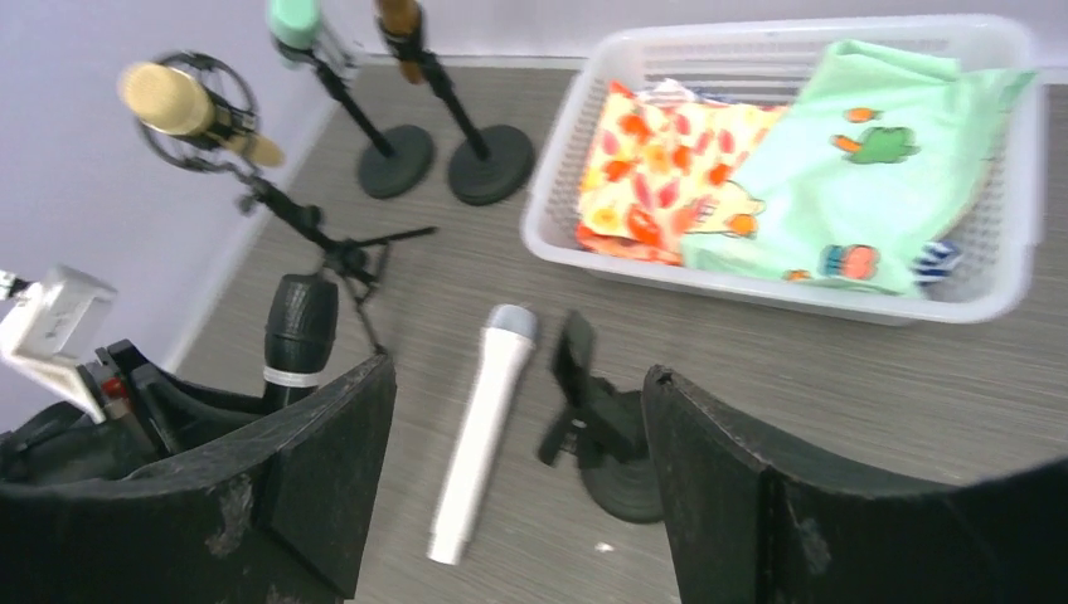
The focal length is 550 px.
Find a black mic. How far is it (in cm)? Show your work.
Location: (301, 320)
Endpoints: (265, 338), (332, 350)
Apparent span = sqrt((332 - 265)^2 + (350 - 338)^2) = 68 px
True span ≈ 4.2 cm
Distance = focal length * true span / apparent span = 550 * 4.2 / 68 = 34.0 cm
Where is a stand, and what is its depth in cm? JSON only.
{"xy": [598, 428], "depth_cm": 26.5}
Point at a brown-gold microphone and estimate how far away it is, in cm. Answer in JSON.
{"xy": [165, 97], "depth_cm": 39.7}
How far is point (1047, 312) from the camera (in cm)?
40.7
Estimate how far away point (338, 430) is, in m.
0.107
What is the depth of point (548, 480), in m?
0.476
